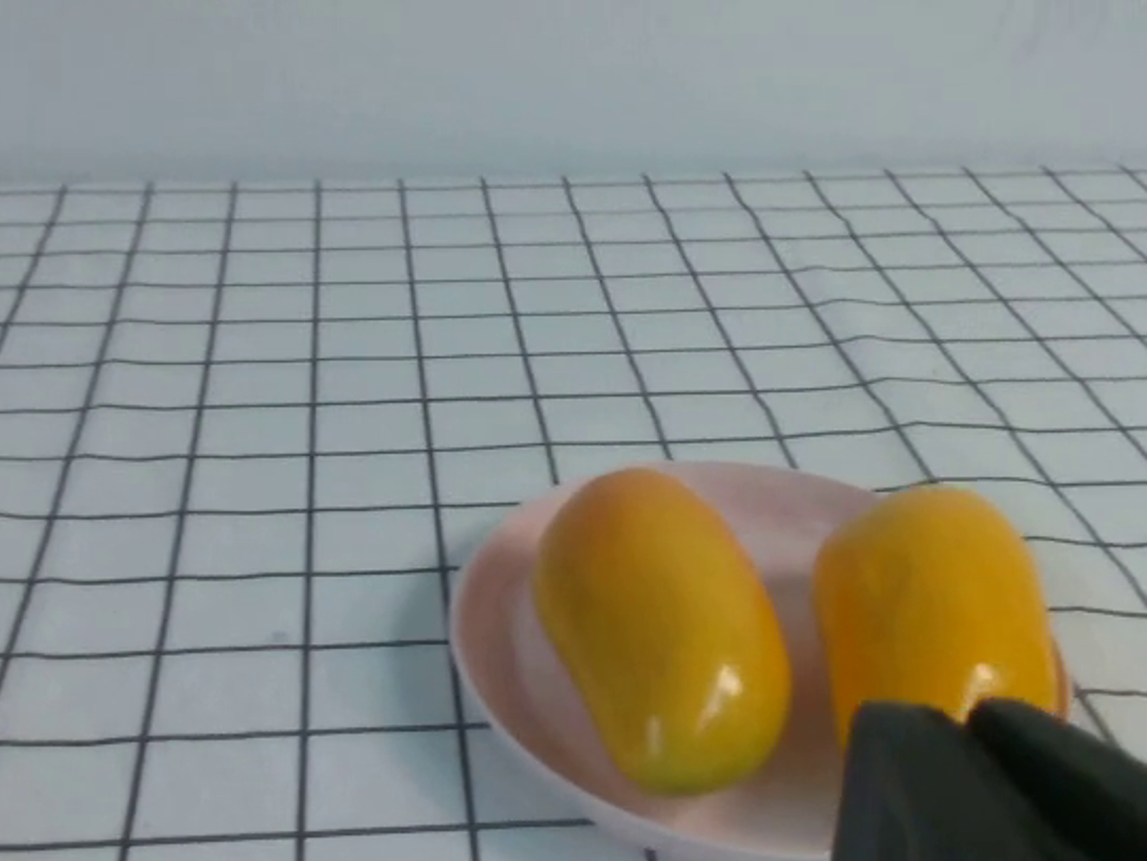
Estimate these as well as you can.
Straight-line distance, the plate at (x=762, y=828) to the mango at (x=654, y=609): 2.6 inches.
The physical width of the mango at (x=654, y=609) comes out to 2.4 inches.
